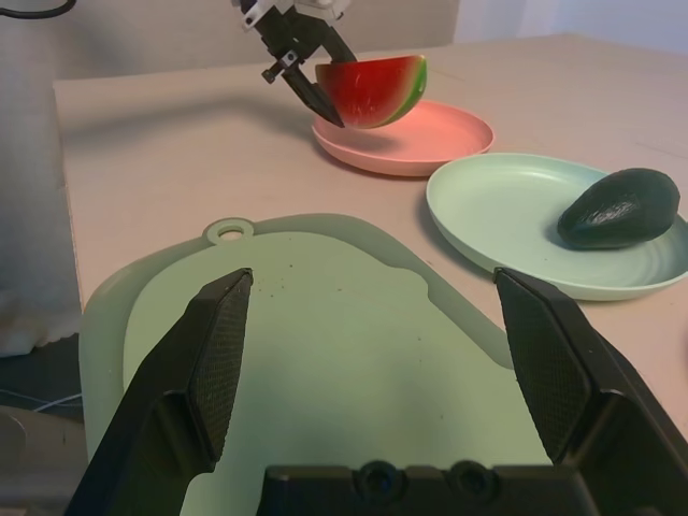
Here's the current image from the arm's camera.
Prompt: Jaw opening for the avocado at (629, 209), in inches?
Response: 2.0

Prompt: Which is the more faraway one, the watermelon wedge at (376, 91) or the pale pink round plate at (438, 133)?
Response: pale pink round plate

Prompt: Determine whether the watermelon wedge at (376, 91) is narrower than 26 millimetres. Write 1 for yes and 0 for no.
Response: 0

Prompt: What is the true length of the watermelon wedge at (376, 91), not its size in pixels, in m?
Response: 0.083

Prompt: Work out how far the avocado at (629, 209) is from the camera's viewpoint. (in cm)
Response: 28.2

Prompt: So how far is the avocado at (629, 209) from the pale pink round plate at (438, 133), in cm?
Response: 21.6

